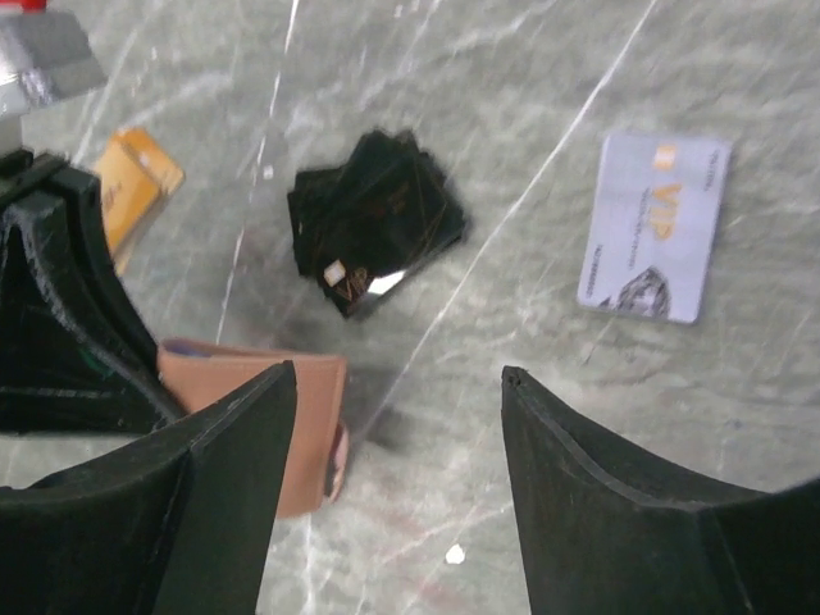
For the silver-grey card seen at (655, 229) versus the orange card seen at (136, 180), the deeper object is the orange card.
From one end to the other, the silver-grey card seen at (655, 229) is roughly 8.8 centimeters.
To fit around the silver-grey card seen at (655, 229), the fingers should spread 5.6 centimeters.
